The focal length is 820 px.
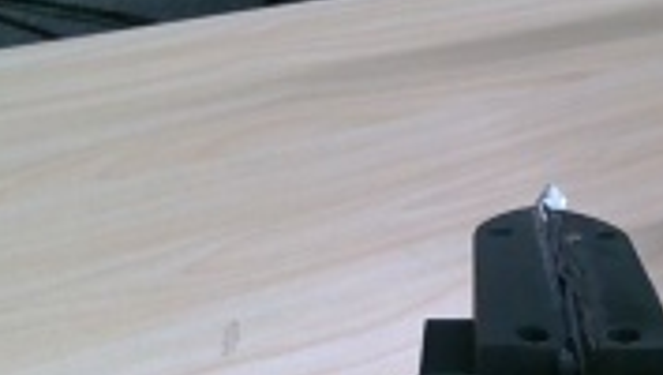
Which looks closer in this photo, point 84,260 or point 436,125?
point 84,260

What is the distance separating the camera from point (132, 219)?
374 mm

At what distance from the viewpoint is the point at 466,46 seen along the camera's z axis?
469 mm

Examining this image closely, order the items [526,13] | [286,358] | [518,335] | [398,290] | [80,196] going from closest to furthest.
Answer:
[518,335] < [286,358] < [398,290] < [80,196] < [526,13]

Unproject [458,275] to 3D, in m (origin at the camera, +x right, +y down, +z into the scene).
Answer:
(0.055, 0.038, 0.345)

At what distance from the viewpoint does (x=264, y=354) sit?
32.0cm

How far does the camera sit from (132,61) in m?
0.457

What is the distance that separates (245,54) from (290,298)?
0.570 ft

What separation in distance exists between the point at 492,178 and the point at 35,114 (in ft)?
0.733

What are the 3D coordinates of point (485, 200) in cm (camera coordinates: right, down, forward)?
(7.3, 0.6, 37.8)

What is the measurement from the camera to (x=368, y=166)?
0.396m

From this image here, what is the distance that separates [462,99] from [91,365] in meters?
0.227

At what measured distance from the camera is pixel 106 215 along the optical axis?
0.375 metres

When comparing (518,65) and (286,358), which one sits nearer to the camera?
(286,358)

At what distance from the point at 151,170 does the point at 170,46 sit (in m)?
0.100

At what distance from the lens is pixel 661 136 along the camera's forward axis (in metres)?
0.411

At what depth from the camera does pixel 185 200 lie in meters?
0.382
